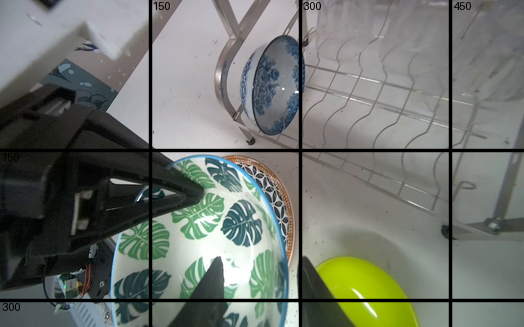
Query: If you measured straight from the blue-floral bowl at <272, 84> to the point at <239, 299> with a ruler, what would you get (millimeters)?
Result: 264 mm
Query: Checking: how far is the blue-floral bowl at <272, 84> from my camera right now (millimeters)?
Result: 293 mm
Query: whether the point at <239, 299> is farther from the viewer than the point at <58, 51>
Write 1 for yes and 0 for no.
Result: 1
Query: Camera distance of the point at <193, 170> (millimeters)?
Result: 131 mm
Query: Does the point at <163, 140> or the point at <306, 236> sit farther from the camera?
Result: the point at <163, 140>
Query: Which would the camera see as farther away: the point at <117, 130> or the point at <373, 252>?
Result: the point at <373, 252>
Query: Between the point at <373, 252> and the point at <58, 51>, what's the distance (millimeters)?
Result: 327 mm
